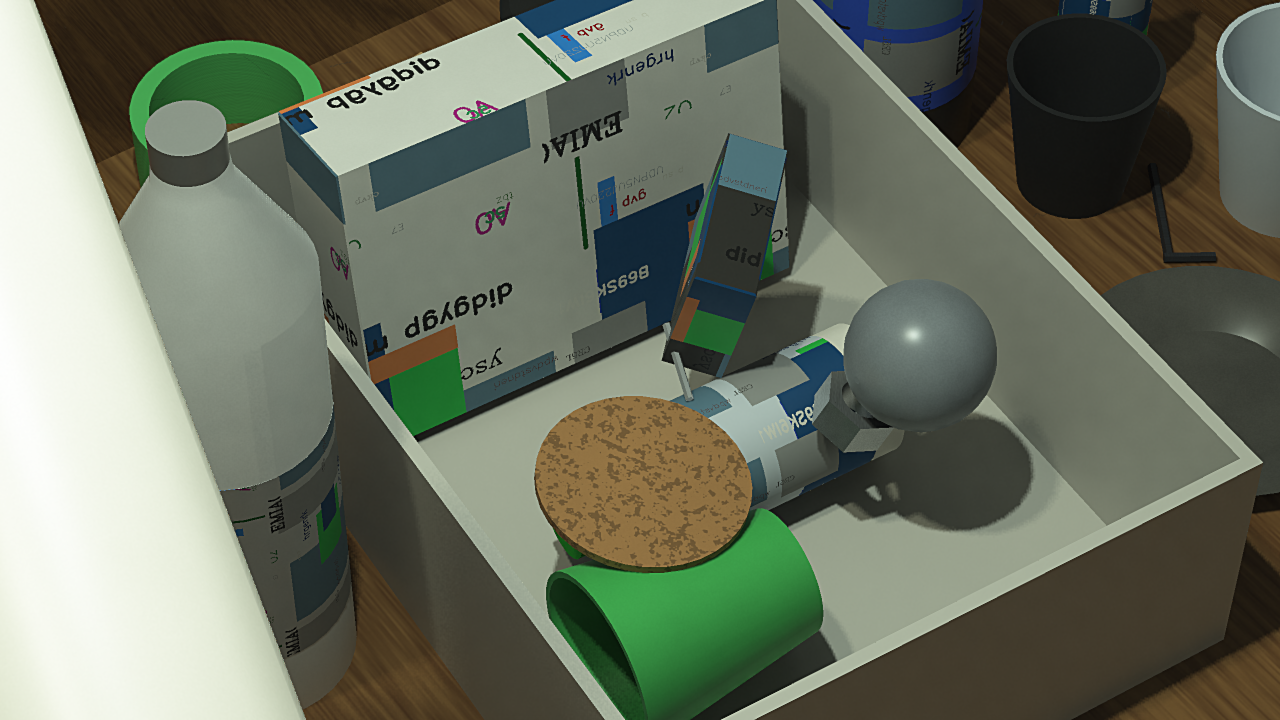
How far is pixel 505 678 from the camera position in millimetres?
1348

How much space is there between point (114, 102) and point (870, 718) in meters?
1.463

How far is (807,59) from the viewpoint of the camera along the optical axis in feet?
5.083

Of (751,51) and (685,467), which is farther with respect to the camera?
(751,51)

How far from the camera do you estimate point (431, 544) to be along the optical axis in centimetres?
136.5

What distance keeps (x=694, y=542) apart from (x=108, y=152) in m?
1.330

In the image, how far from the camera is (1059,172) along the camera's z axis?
157.8 centimetres

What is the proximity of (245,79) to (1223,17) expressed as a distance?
1.278 metres

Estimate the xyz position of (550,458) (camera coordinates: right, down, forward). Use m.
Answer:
(-0.038, 0.042, 1.377)

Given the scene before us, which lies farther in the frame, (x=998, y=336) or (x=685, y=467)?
(x=998, y=336)

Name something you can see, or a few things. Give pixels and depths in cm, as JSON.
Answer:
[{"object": "nut", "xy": [845, 420], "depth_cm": 141.2}, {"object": "cup", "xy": [1082, 84], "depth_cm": 161.5}]

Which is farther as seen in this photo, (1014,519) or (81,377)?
(1014,519)

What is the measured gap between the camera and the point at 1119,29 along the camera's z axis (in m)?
1.589

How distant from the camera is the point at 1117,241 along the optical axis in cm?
159.6

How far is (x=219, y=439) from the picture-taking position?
1262mm

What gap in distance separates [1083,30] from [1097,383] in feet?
0.798

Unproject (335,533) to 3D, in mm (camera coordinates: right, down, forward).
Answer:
(-127, 72, 1352)

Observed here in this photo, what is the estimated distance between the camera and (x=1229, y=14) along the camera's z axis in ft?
8.860
